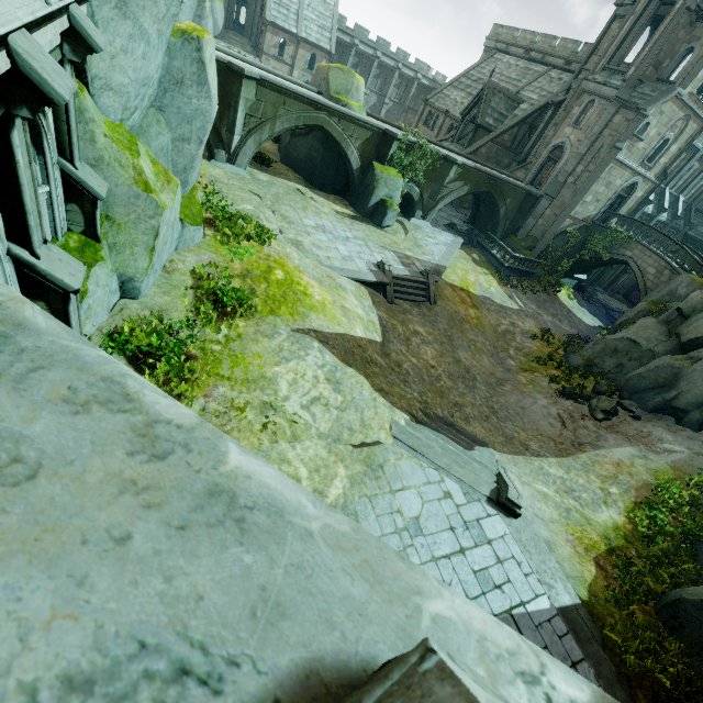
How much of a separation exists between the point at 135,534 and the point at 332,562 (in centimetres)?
36

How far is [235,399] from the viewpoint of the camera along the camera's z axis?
28.3 feet

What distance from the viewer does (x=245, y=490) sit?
725mm

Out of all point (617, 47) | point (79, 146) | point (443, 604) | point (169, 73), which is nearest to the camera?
point (443, 604)

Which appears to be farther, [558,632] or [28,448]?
[558,632]

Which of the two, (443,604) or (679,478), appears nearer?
(443,604)

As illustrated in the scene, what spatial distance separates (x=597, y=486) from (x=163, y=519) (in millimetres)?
16034

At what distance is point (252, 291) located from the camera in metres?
11.2

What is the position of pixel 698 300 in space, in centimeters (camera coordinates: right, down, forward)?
(1667, -246, 1691)

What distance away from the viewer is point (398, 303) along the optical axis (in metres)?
18.3

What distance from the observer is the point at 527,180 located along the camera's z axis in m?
31.8

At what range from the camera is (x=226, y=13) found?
4203 centimetres

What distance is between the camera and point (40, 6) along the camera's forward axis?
14.1 feet

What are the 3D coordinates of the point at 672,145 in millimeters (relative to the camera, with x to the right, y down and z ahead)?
(25180, -16141, 27547)

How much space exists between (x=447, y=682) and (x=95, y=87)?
10812mm

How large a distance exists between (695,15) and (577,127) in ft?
26.4

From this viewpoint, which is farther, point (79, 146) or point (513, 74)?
point (513, 74)

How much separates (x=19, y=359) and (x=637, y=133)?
1467 inches

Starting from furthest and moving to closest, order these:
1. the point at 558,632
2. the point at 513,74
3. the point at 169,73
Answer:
the point at 513,74 → the point at 169,73 → the point at 558,632

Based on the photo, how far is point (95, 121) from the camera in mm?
7273

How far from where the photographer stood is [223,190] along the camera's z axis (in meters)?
17.7

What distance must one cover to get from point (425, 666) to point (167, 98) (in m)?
12.5

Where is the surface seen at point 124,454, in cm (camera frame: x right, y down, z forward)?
(-44, 20, 69)
